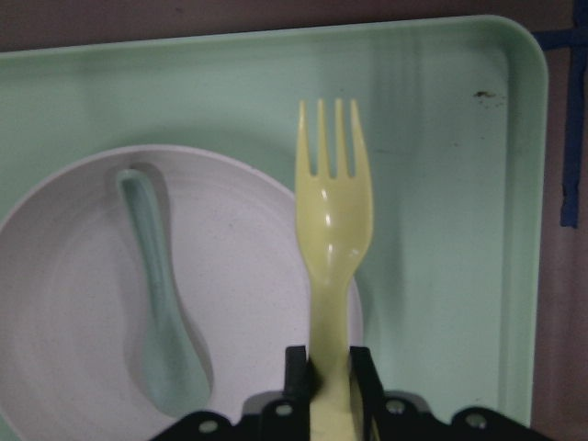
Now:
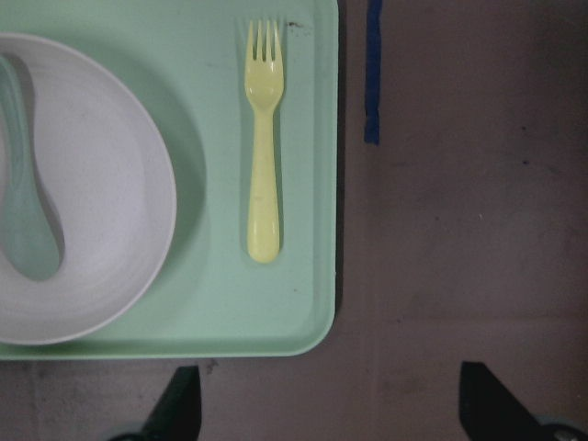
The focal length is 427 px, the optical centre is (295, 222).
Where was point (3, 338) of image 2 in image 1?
out of view
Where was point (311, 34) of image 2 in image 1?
[503, 105]
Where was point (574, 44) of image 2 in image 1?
out of view
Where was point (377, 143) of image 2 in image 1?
[575, 227]
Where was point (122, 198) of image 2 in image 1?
[280, 317]
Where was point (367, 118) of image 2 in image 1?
[566, 198]
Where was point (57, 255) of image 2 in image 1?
[206, 388]
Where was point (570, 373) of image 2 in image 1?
out of view
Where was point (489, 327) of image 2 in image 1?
out of view
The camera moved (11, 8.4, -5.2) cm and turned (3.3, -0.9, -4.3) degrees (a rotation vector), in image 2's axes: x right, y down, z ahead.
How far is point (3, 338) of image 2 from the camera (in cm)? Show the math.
Match in image 1: out of view, so can't triangulate
Depth by eye ≈ 29.5 cm
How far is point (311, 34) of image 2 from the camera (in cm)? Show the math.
Match in image 1: (503, 105)
Lens distortion: small
With the camera's turn undone = (503, 105) rotated by (-3.3, 0.9, 4.3) degrees = (516, 146)
Parallax in x = 516 - 311 = 205 px
Pixels from centre = 516 - 295 = 221 px
Depth = (focal length · move right - pixels from centre · move ahead) / parallax = (427 · 11 - 221 · (-5.2)) / 205 = (4697 - (-1149.2)) / 205 = 5846.2 / 205 = 28.5 cm
